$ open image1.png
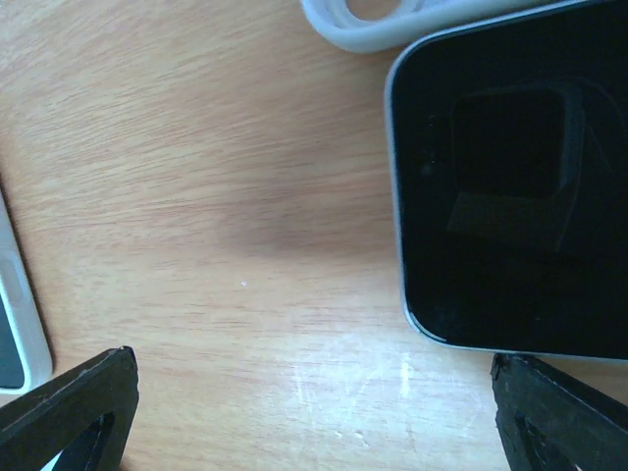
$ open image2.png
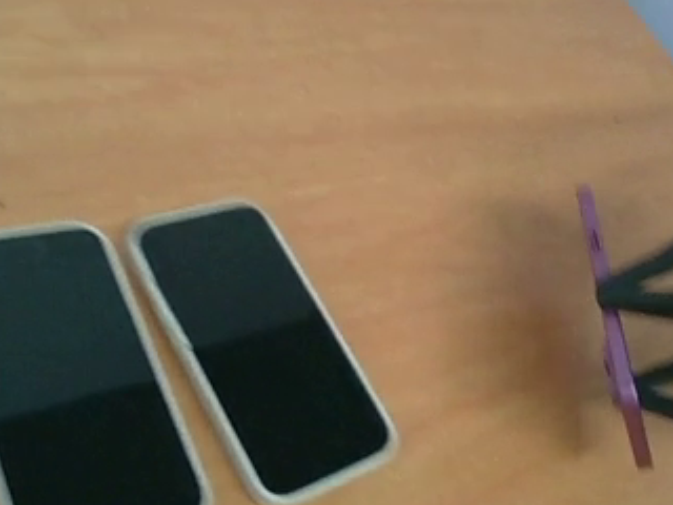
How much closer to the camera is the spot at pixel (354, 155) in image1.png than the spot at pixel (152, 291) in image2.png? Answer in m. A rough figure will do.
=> 0.27 m
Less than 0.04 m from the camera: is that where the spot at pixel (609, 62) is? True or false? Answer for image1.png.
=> false
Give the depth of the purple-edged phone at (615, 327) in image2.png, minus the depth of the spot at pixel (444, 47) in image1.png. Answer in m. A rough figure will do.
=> 0.30 m
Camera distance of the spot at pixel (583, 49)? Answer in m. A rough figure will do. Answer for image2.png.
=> 0.69 m
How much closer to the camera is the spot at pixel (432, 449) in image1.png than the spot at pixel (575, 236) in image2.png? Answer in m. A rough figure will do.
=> 0.42 m
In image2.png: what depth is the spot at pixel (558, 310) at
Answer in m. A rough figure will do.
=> 0.48 m
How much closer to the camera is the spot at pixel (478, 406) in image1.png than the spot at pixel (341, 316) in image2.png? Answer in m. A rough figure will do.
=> 0.32 m
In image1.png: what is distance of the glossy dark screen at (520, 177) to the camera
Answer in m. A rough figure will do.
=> 0.08 m
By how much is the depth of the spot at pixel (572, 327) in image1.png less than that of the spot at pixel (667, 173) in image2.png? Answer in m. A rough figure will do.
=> 0.54 m
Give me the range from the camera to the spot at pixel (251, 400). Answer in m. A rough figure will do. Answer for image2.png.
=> 0.36 m
